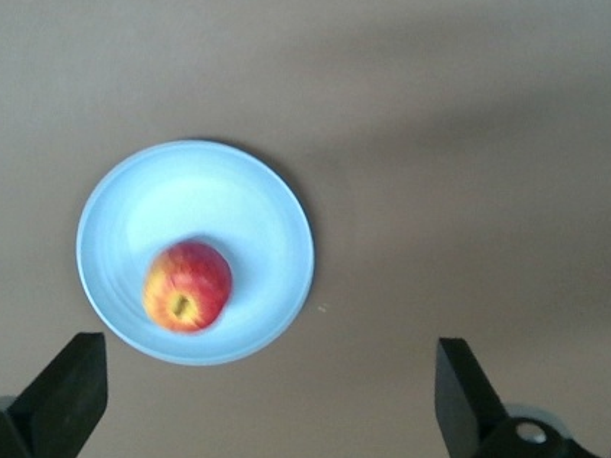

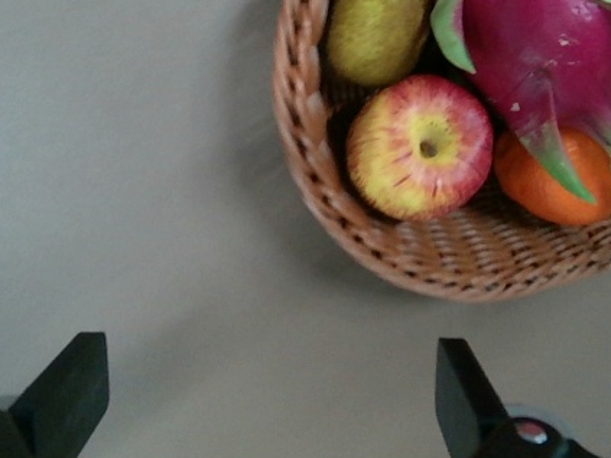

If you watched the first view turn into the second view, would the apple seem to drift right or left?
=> right
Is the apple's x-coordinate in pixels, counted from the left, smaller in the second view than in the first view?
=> no
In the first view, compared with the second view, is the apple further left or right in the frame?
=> left
